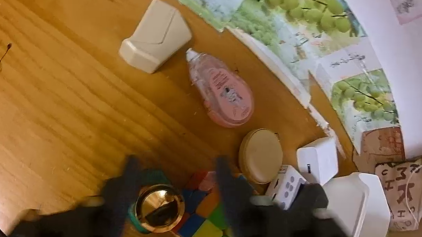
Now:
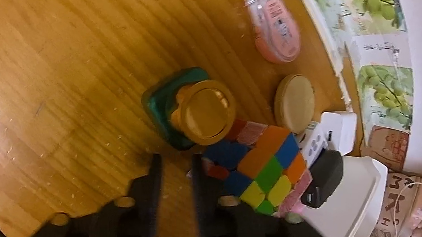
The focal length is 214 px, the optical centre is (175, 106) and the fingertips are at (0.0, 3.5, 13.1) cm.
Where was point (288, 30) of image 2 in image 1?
[237, 94]
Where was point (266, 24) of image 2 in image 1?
[213, 97]
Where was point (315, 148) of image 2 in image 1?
[291, 189]
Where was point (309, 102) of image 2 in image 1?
[275, 149]
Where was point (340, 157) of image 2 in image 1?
[320, 188]
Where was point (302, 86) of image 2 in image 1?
[264, 139]
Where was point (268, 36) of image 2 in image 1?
[217, 109]
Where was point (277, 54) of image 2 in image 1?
[229, 122]
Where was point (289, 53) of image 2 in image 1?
[242, 115]
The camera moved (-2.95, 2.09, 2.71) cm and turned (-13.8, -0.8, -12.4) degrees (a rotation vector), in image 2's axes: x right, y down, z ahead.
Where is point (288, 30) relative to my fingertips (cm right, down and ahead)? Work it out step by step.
Same point in image 1: (237, 94)
Lens distortion: too large to triangulate
Depth ≈ 15.0 cm
Right of the camera ≈ 9.4 cm
Down from the camera ≈ -6.3 cm
Offset = (right, down, depth) - fingertips = (9.4, -6.3, 15.0) - (0.0, 3.5, 13.1) = (9.4, -9.8, 1.9) cm
Between the fingers? no
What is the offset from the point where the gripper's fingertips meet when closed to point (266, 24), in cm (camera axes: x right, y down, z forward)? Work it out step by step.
Same point in image 1: (213, 97)
Lens distortion: too large to triangulate
Depth ≈ 14.3 cm
Right of the camera ≈ 6.9 cm
Down from the camera ≈ -6.3 cm
Offset = (right, down, depth) - fingertips = (6.9, -6.3, 14.3) - (0.0, 3.5, 13.1) = (6.9, -9.8, 1.2) cm
Between the fingers? no
